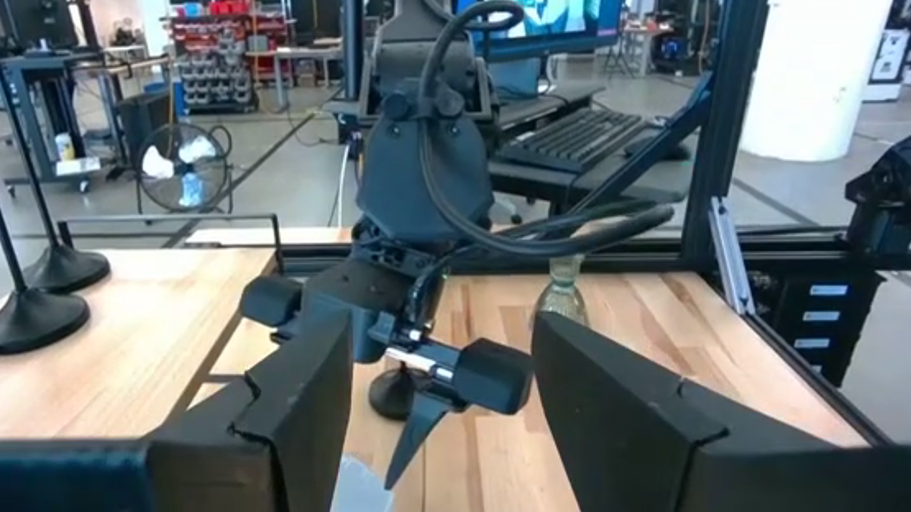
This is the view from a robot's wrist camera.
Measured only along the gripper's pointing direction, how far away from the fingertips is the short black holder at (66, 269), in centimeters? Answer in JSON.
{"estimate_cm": 28.5}
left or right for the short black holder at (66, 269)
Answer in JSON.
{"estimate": "left"}
